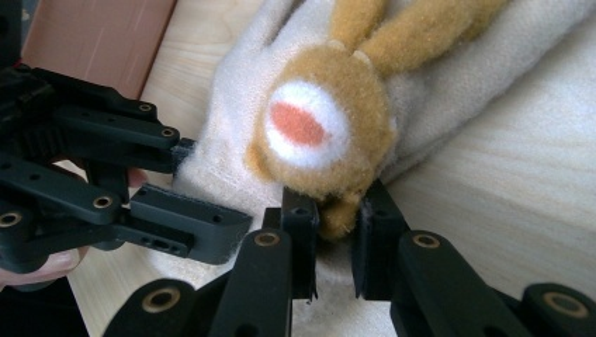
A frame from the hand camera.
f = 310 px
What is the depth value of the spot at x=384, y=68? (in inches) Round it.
It's roughly 3 inches from the lens.
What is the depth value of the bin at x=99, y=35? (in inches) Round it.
It's roughly 8 inches from the lens.
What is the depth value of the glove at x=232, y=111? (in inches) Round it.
It's roughly 4 inches from the lens.
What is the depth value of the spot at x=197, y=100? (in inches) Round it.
It's roughly 8 inches from the lens.
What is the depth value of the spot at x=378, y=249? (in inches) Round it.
It's roughly 3 inches from the lens.
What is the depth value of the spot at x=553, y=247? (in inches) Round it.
It's roughly 3 inches from the lens.
